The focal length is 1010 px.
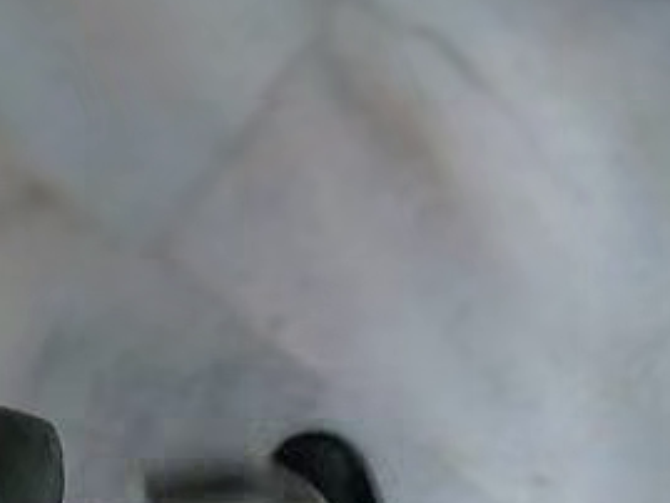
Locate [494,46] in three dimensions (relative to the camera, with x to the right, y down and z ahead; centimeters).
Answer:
(9.8, -12.5, 65.5)

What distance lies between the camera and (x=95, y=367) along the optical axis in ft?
2.06

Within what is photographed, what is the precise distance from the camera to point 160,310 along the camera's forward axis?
2.083 feet

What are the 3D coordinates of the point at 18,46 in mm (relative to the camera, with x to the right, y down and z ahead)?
(-204, -131, 650)

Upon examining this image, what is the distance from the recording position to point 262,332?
639 millimetres

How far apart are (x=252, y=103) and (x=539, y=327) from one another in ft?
0.75

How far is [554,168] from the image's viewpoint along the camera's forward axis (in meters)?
0.65

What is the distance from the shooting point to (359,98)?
0.65 metres

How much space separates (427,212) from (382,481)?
0.17 m

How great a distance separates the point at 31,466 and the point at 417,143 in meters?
0.57

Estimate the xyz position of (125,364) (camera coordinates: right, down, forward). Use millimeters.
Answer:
(-133, 73, 628)

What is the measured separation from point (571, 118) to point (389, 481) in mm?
254

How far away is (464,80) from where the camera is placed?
0.65 meters

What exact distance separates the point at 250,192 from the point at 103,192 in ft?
0.31

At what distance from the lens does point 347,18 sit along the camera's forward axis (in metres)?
0.65

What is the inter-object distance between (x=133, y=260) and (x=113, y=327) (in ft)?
0.15

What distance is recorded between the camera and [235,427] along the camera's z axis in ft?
2.06

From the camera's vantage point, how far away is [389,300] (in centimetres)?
64.2
